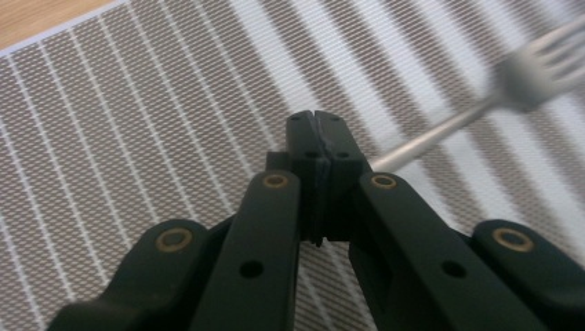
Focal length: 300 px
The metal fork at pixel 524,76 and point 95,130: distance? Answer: approx. 16.3 centimeters
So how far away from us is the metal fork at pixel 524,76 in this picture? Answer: approx. 11.4 centimeters
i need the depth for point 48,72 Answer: approx. 11.3 centimeters
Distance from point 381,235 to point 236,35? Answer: approx. 9.4 centimeters
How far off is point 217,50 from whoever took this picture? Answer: approx. 11.6 centimeters
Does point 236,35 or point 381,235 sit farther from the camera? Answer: point 236,35
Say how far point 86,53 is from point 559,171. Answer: approx. 18.7 centimeters
